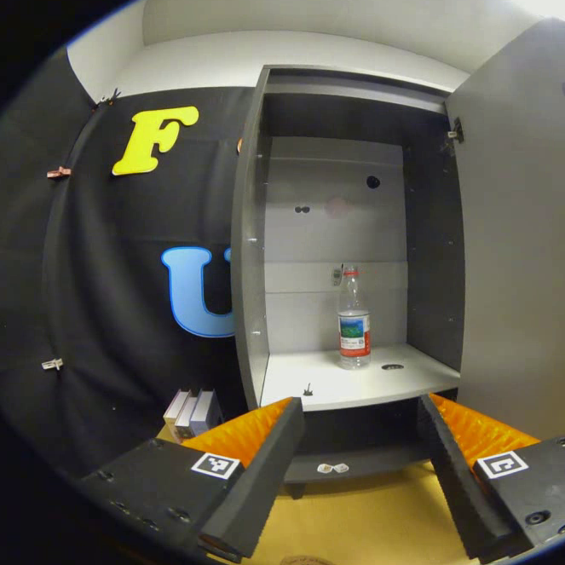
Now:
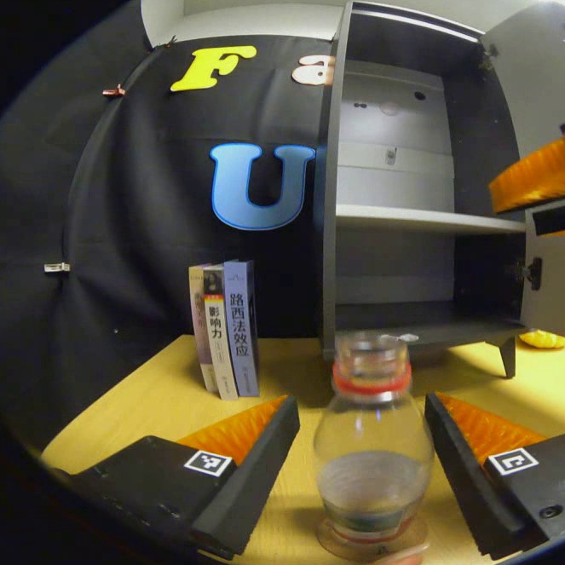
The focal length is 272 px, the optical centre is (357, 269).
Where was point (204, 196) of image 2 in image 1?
[164, 302]
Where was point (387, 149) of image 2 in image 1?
[333, 267]
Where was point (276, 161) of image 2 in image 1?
[225, 265]
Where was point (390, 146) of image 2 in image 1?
[337, 262]
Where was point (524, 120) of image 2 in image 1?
[480, 257]
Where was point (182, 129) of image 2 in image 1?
[130, 226]
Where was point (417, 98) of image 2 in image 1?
[370, 186]
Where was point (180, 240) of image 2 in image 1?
[151, 344]
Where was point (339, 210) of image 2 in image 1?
hidden
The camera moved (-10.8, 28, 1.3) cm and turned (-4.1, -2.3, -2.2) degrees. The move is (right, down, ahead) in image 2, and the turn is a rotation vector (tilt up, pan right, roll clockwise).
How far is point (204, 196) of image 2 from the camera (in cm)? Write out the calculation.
Match in image 1: (164, 302)
Lens distortion: too large to triangulate
Depth ≈ 65.8 cm
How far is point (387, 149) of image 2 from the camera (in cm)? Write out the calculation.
Match in image 1: (333, 267)
Lens distortion: too large to triangulate
Depth ≈ 62.4 cm
